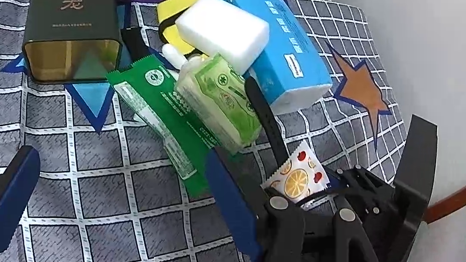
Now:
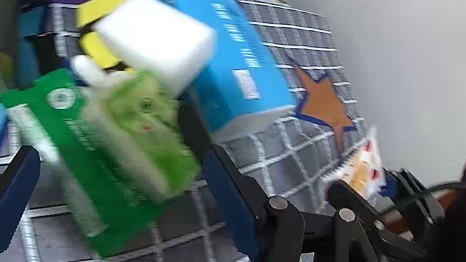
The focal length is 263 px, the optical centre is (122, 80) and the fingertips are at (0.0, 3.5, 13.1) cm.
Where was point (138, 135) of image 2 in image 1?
[219, 100]
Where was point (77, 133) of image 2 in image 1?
[171, 102]
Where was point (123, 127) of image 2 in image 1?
[208, 94]
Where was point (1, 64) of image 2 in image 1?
[99, 51]
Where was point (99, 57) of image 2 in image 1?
[177, 46]
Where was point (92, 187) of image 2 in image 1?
[184, 142]
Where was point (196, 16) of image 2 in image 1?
[253, 12]
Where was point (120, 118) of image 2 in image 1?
[205, 88]
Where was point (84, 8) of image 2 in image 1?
[161, 6]
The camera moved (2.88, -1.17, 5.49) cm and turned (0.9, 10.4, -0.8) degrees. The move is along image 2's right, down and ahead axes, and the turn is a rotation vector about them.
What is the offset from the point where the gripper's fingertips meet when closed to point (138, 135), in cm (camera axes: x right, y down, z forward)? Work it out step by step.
In image 1: (219, 100)
Lens distortion: small
With the camera's turn undone = (219, 100) rotated by (-0.9, -10.4, 0.8) degrees = (167, 104)
Parallax in y = 104 − 135 = -31 px
Pixels from centre = 104 − 80 = 24 px
Depth = (focal length × move down − pixels from centre × move ahead) ÷ parallax = (263 × (-1.17) − 24 × 5.49) ÷ (-31) = (-307.71 − 131.76) ÷ (-31) = -439.47 ÷ (-31) = 14.2 cm
Right of the camera = (x − centre x) × depth ÷ focal length = (138 − 122) × 14.2 ÷ 263 = 0.9 cm
Down from the camera = (y − centre y) × depth ÷ focal length = (135 − 80) × 14.2 ÷ 263 = 3.0 cm
Offset = (right, down, depth) − fingertips = (0.9, 3.0, 14.2) − (0.0, 3.5, 13.1) = (0.9, -0.5, 1.1) cm
Is that point where the fingertips would close? maybe
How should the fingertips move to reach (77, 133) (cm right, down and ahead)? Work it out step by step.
In image 1: (171, 102)
Lens distortion: small
With the camera's turn undone = (171, 102) rotated by (-0.9, -10.4, 0.8) degrees = (122, 106)
Parallax in x = 122 − 77 = 45 px
Pixels from centre = 122 − 122 = 0 px
Depth = (focal length × move right − pixels from centre × move ahead) ÷ parallax = (263 × 2.88 − 0 × 5.49) ÷ 45 = (757.44 − 0) ÷ 45 = 757.44 ÷ 45 = 16.8 cm
Right of the camera = (x − centre x) × depth ÷ focal length = (77 − 122) × 16.8 ÷ 263 = -2.9 cm
Down from the camera = (y − centre y) × depth ÷ focal length = (133 − 80) × 16.8 ÷ 263 = 3.4 cm
Offset = (right, down, depth) − fingertips = (-2.9, 3.4, 16.8) − (0.0, 3.5, 13.1) = (-2.9, -0.1, 3.7) cm
Is that point where the fingertips would close? no
